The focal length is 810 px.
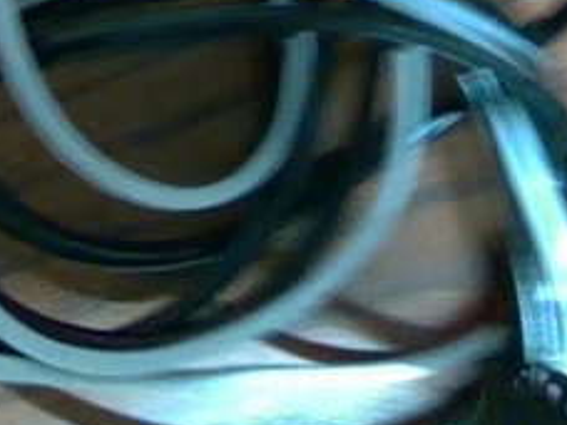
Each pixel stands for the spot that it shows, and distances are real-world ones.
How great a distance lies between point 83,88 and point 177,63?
0.016m

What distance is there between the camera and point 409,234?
0.144 meters

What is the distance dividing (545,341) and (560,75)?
0.148 ft

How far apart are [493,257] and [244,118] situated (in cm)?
4.9

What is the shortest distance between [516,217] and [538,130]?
0.016 metres

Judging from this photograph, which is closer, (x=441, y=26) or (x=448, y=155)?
(x=441, y=26)

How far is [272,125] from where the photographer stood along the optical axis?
13.6cm

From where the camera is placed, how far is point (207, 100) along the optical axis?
5.31 inches

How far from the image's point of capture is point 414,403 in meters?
0.147

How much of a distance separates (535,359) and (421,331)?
0.79 inches

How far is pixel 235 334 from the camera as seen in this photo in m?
0.134

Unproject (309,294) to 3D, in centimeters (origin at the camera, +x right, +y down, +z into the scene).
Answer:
(0.4, 1.3, 13.9)

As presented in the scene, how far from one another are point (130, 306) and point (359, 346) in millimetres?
40

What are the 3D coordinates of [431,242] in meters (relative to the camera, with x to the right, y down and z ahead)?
(0.024, 0.005, 0.145)

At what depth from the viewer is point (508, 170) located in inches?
5.62

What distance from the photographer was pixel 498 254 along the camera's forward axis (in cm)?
14.8

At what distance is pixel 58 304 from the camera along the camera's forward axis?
0.439 ft

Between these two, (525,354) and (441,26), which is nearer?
(441,26)

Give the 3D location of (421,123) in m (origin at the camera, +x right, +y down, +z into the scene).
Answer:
(0.022, -0.015, 0.138)

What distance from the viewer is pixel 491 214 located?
5.77 inches
